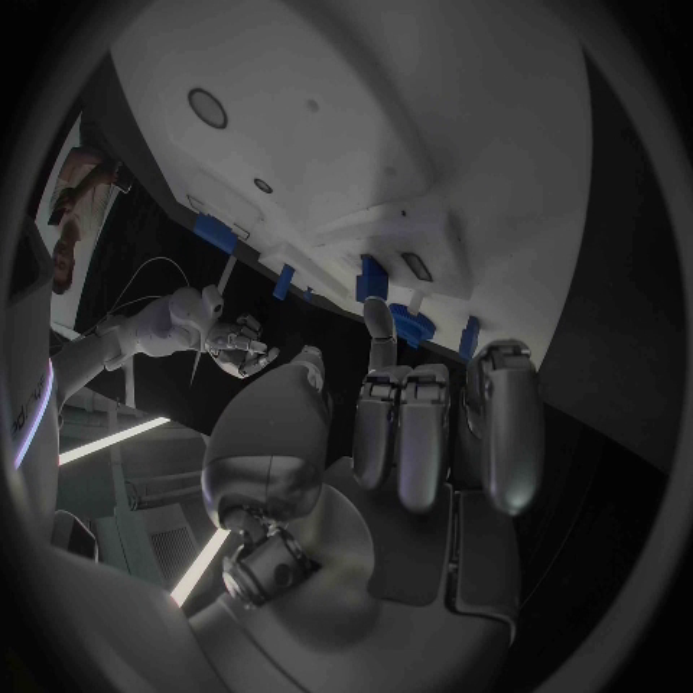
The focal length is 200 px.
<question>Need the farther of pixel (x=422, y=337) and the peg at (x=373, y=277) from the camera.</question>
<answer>pixel (x=422, y=337)</answer>
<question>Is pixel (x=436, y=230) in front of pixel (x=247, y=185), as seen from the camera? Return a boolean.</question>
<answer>True</answer>
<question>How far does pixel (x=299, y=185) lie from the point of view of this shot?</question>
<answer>Roughly 8.4cm.</answer>
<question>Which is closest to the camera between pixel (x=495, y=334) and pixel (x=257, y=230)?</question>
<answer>pixel (x=495, y=334)</answer>
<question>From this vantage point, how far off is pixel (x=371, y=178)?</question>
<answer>That's 6.2cm.</answer>
